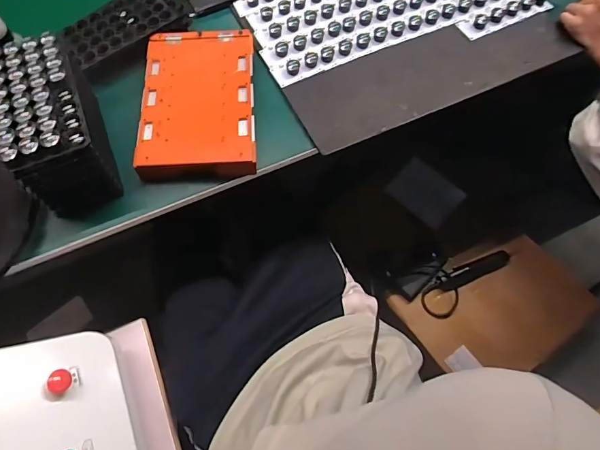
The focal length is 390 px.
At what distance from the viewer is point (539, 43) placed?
2.130ft

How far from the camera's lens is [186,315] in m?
0.669

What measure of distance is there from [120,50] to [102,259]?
0.803 m

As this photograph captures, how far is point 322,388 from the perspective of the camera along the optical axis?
0.527 meters

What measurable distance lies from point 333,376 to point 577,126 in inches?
28.04

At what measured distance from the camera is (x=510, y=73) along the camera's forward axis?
0.617 m

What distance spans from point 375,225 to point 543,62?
1.710ft

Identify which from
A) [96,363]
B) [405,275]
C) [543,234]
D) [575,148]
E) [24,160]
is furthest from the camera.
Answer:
[543,234]

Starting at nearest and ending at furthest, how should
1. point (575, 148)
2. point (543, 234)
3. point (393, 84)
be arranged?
point (393, 84)
point (575, 148)
point (543, 234)

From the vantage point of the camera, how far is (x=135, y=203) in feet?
1.801

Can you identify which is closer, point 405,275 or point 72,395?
point 72,395

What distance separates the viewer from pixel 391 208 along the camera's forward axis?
1.086 m

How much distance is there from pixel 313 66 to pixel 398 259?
0.600 m

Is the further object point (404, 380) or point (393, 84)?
point (393, 84)

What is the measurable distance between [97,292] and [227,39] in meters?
0.930

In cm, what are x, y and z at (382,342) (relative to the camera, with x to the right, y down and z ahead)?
(11.2, 16.5, 58.6)

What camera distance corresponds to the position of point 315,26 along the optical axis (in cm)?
64.9

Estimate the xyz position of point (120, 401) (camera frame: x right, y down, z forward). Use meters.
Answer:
(-0.257, 0.249, 0.544)

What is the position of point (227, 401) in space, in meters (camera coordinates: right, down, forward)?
(-0.111, 0.259, 0.587)

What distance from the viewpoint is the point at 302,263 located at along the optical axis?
26.99 inches

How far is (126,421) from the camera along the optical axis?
1.769 feet

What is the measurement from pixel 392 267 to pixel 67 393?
2.571ft

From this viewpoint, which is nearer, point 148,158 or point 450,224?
point 148,158
